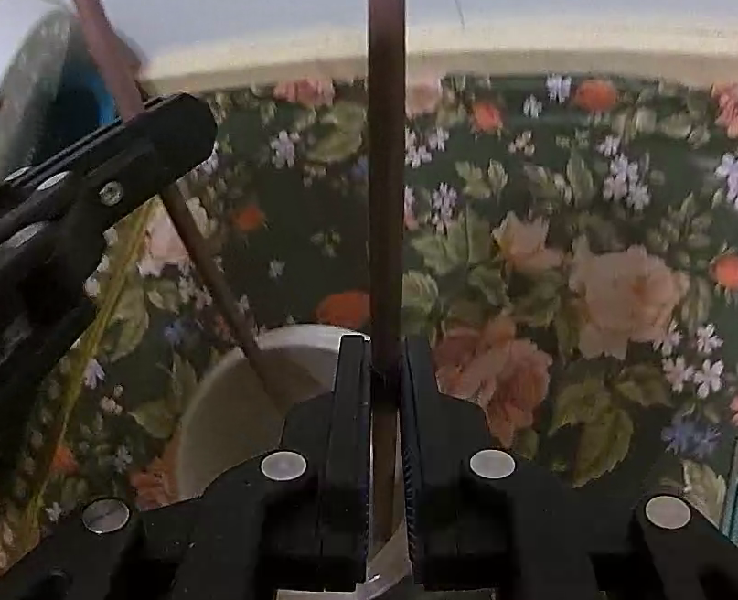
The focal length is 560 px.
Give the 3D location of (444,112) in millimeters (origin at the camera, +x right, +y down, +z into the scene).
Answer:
(44, -106, 307)

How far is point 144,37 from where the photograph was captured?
1.109 feet

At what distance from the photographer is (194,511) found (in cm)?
7.5

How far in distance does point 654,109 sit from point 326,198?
18.9cm

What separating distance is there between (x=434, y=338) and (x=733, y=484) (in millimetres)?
155

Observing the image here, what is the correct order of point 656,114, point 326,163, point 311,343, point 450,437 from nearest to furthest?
point 450,437, point 311,343, point 656,114, point 326,163

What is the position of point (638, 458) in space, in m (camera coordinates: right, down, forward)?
(0.113, 0.071, 0.214)

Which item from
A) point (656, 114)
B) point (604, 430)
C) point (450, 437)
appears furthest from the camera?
point (656, 114)

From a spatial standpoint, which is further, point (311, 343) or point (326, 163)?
point (326, 163)

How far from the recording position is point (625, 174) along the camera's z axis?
259mm

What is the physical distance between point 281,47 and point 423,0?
0.325ft

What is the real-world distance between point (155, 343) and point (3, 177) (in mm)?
149

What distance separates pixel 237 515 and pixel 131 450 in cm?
25.4

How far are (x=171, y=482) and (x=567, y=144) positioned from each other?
0.274m

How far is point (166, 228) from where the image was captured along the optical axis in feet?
1.133

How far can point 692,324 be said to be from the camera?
0.739 feet

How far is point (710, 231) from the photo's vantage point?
0.776ft

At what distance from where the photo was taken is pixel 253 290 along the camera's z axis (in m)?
0.306

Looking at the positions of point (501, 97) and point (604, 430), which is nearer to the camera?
point (604, 430)

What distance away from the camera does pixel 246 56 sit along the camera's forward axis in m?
0.328

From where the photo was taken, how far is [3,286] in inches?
2.97

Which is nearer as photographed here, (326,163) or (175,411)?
(175,411)

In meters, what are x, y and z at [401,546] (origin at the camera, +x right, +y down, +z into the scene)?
(0.009, 0.069, 0.147)
